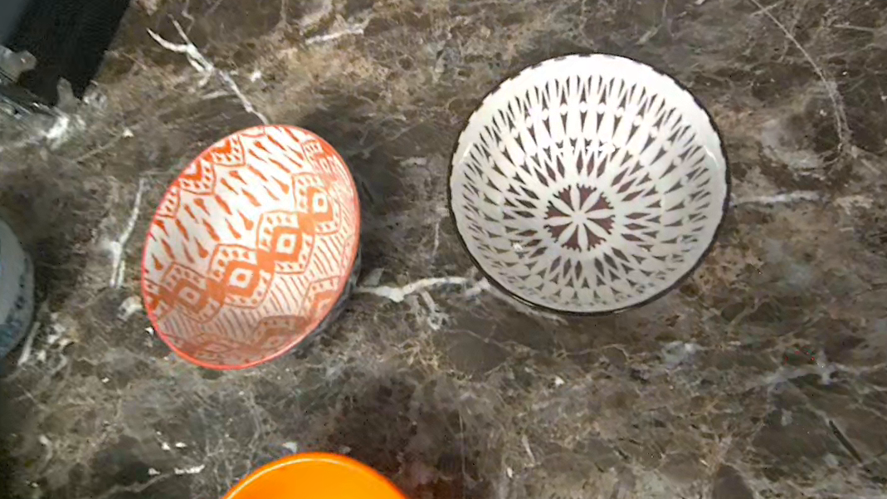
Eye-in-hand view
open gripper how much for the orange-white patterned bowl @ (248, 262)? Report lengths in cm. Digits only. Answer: 11.7
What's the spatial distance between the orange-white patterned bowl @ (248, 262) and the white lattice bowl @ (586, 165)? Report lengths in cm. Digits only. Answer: 19.1
